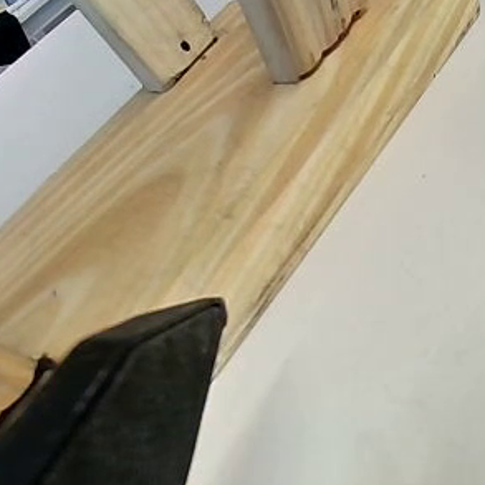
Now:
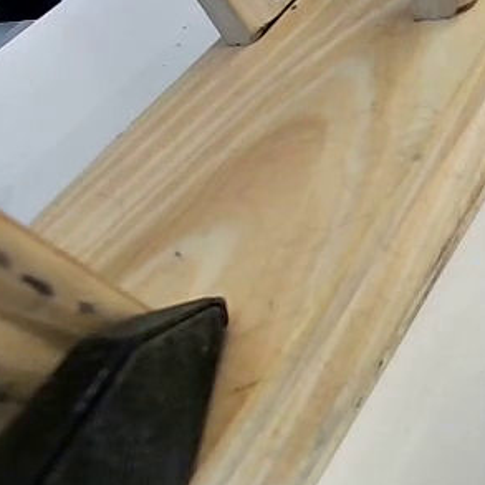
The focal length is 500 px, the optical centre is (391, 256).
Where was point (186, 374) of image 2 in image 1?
on the gripper
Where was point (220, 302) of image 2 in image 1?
on the gripper
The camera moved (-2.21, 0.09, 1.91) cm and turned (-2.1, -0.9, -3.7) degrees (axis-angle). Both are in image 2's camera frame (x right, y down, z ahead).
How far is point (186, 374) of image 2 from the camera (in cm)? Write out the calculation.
Same point in image 1: it moves with the camera, so can't triangulate
Estimated depth ≈ 8.3 cm
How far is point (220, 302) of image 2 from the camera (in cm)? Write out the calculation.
Same point in image 1: it moves with the camera, so can't triangulate
Estimated depth ≈ 9.6 cm
